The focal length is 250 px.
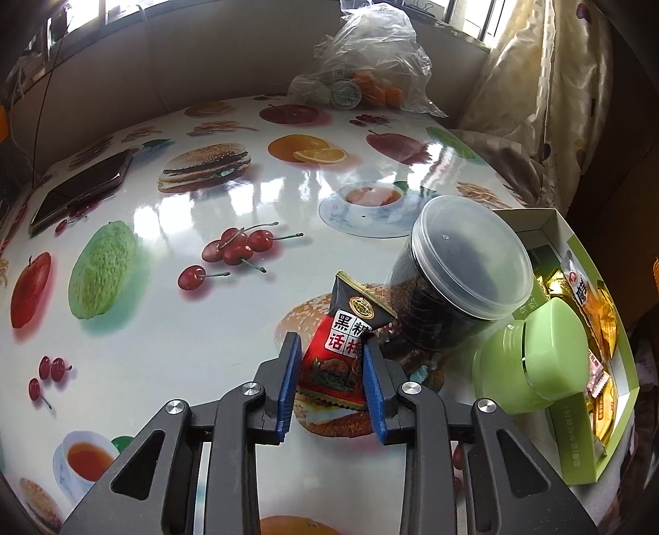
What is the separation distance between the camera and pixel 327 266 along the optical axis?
158mm

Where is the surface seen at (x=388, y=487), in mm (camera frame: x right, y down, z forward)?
(31, 106, 91)

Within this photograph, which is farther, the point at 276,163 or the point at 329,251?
the point at 276,163

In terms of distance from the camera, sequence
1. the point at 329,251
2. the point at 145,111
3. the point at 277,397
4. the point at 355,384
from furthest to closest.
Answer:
the point at 145,111
the point at 329,251
the point at 355,384
the point at 277,397

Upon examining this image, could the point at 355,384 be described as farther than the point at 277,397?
Yes

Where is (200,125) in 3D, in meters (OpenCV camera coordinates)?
(-0.166, -0.198, 0.258)

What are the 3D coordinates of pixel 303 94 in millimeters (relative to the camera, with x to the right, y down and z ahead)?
(-35, -269, 302)

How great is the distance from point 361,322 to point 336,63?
1.178 ft

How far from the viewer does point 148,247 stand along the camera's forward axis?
15.0 centimetres

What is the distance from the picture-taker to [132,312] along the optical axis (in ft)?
0.403

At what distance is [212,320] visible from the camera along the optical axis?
13.0 centimetres

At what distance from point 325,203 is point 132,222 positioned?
164mm

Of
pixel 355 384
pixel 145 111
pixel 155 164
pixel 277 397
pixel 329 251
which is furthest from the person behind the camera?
pixel 145 111

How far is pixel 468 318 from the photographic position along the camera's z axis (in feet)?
0.325

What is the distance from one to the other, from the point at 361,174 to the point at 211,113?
9.90 inches

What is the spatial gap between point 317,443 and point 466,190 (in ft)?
0.894

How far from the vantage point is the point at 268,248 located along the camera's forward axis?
0.528ft

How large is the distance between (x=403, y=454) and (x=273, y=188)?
20.5 cm

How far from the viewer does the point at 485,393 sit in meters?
0.110

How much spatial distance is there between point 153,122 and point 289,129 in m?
0.234

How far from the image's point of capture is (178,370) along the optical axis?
0.365 ft

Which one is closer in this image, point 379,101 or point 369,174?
point 369,174

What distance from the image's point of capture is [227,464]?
0.045 meters
